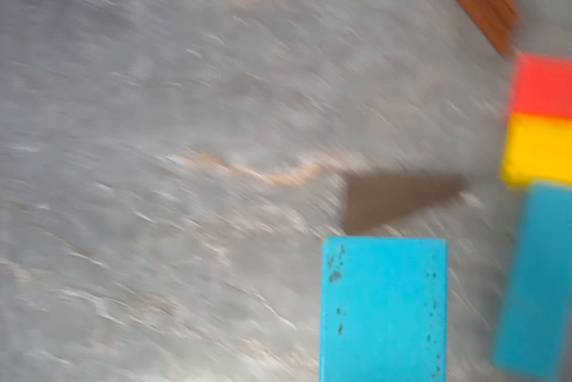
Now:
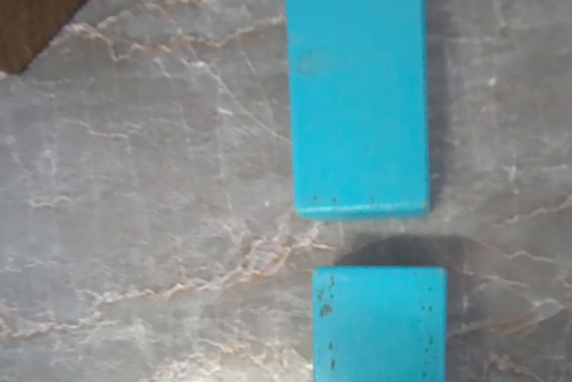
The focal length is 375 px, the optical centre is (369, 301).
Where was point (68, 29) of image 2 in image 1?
[384, 230]
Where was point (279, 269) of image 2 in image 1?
[460, 379]
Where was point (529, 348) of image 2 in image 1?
out of view
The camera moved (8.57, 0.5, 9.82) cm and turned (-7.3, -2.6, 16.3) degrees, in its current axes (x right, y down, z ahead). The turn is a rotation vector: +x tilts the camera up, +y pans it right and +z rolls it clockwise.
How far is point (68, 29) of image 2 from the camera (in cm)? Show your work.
In image 1: (384, 230)
Lens distortion: small, but non-square pixels can throw off triangulation
Depth ≈ 10.3 cm
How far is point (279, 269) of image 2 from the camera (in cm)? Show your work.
In image 1: (460, 379)
Lens distortion: small
Corrected for the turn = (460, 379) rotated by (7.3, 2.6, -16.3) degrees = (488, 301)
Disparity in x = 488 − 279 = 209 px
Pixels from centre = 488 − 369 = 119 px
Depth = (focal length × move right − pixels from centre × move ahead) ÷ disparity = (375 × 8.57 − 119 × 9.82) ÷ 209 = (3213.75 − 1168.58) ÷ 209 = 2045.17 ÷ 209 = 9.8 cm
